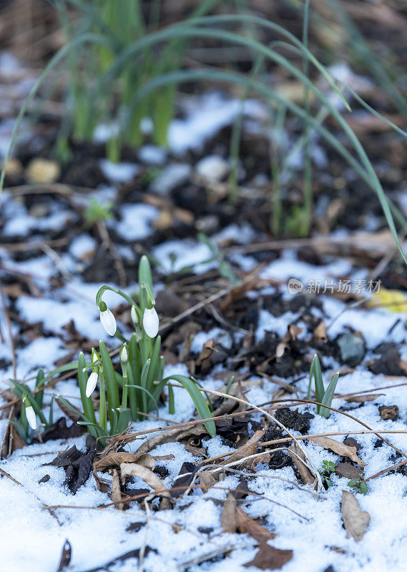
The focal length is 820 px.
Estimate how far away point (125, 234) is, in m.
0.79
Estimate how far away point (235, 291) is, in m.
0.66
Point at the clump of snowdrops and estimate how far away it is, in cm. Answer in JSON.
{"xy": [111, 382], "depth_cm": 53.2}
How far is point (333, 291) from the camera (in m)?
0.70
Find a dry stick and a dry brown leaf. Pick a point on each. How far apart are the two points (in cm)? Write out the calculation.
Dry stick: at (167, 491), depth ≈ 50.9 cm
Dry brown leaf: at (171, 437), depth ≈ 55.6 cm
Offset across the image ≈ 2.5 cm
Depth offset = 55.6 − 50.9 = 4.7 cm
Straight-line distance = √(offset across the image² + depth offset²) = √(2.5² + 4.7²) = 5.3 cm
